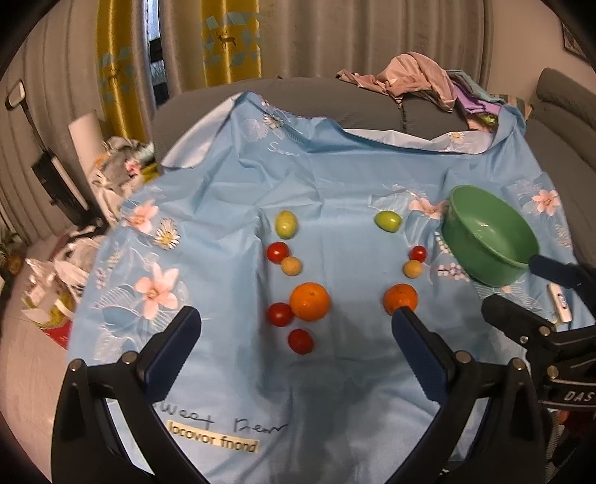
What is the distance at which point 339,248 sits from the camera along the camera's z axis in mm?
343

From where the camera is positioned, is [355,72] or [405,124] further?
[355,72]

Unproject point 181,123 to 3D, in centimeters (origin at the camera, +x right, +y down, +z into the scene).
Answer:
(-33.7, -34.4, 52.6)

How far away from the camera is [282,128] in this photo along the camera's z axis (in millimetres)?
553

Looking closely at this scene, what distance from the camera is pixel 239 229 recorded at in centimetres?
33.0

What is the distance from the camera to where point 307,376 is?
20.7 centimetres

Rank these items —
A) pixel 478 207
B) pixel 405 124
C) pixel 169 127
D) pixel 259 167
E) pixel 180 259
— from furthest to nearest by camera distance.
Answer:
pixel 405 124 → pixel 169 127 → pixel 259 167 → pixel 478 207 → pixel 180 259

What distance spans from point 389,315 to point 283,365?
0.467 ft

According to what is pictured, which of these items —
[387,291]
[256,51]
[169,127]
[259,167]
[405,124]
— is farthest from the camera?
[256,51]

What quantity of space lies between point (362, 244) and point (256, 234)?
16.4cm

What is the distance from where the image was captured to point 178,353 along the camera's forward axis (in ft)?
0.26

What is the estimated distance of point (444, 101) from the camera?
0.51 m

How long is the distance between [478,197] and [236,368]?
499 millimetres

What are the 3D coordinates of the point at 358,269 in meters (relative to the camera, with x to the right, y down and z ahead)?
(0.084, 0.037, 0.315)

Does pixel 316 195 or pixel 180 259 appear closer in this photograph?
pixel 180 259

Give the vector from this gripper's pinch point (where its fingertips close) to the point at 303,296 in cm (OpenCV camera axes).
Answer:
(0.6, 2.2, 11.2)

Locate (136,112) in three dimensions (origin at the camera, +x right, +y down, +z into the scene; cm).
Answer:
(-75.6, -61.2, 73.0)

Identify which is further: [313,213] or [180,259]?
[313,213]

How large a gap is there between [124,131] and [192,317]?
3.961ft

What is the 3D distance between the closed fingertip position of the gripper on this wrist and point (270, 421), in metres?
0.13

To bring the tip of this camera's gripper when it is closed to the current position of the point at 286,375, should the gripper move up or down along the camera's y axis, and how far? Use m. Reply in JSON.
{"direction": "down", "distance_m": 0.100}

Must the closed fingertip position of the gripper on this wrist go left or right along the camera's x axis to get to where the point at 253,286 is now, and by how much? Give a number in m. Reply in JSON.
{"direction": "left", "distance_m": 0.054}

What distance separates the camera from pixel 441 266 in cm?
28.1

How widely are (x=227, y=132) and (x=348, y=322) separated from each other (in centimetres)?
54.0

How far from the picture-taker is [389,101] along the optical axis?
566 millimetres

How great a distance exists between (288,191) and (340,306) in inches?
9.12

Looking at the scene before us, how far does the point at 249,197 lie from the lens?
432 millimetres
